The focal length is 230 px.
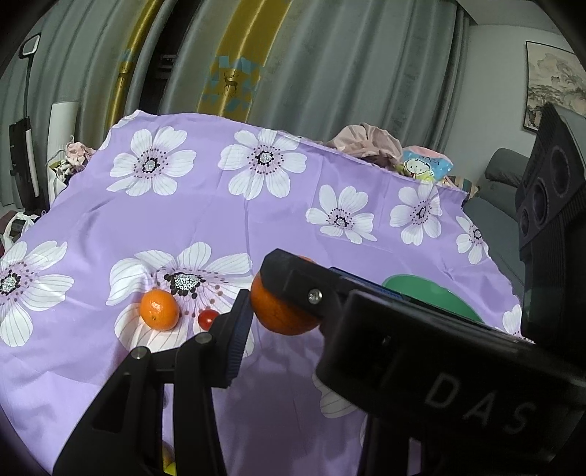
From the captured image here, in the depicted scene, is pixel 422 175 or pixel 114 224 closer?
pixel 114 224

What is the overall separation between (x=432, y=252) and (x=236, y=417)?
2.509 ft

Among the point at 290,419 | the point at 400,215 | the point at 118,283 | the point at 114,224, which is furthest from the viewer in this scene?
the point at 400,215

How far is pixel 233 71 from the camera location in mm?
744

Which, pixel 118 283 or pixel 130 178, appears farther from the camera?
pixel 130 178

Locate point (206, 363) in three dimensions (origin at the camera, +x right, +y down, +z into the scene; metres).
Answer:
(-0.031, 0.044, 0.067)

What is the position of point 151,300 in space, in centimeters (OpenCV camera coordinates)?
(-14.4, 6.1, 18.7)

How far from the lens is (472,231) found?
66.1cm

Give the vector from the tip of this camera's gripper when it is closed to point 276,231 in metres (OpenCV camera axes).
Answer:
(-0.037, -0.052, 0.357)

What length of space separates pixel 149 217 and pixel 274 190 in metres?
0.33

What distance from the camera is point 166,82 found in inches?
27.91

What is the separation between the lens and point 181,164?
517 millimetres

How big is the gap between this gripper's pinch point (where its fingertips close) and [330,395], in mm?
143

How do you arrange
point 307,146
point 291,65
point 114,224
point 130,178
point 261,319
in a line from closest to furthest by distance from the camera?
point 261,319 → point 114,224 → point 130,178 → point 307,146 → point 291,65

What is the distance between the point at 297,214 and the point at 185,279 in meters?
0.40

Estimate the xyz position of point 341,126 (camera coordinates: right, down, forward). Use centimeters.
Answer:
(24.4, -58.7, 104.3)

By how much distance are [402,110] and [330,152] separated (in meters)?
0.84

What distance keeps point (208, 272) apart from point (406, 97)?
54.99 inches

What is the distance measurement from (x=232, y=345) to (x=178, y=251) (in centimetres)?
29.9

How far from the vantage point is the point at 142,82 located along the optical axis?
25.53 inches

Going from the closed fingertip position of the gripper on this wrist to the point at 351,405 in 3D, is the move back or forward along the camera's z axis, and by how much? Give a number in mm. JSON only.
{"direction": "forward", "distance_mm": 47}

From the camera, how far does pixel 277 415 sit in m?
0.16

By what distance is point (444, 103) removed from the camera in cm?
104.4

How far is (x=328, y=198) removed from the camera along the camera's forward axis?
660 mm

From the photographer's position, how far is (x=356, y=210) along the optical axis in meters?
0.69

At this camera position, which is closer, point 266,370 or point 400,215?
point 266,370

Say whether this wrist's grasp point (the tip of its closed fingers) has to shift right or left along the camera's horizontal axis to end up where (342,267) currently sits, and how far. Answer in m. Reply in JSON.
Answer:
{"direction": "right", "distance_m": 0.095}
